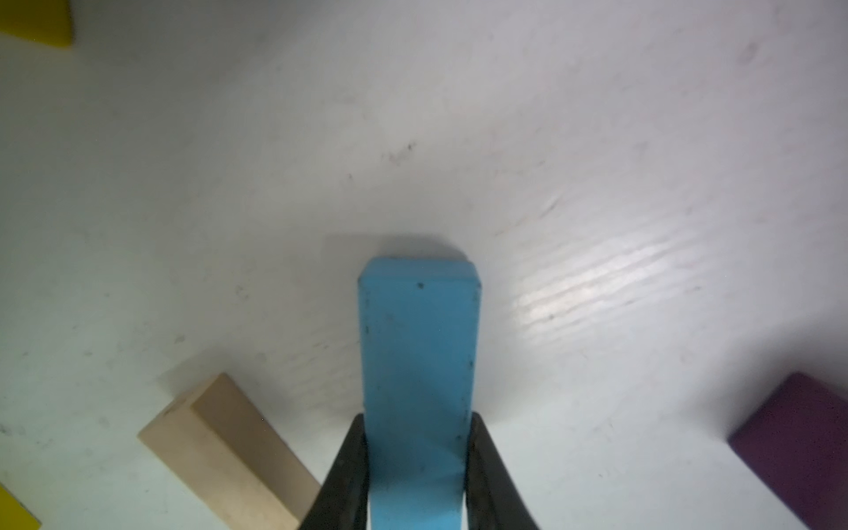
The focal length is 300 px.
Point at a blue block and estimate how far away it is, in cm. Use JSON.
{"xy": [416, 488], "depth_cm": 8.5}
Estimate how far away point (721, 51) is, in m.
0.061
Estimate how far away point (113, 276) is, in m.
0.090
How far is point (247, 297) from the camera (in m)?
0.089
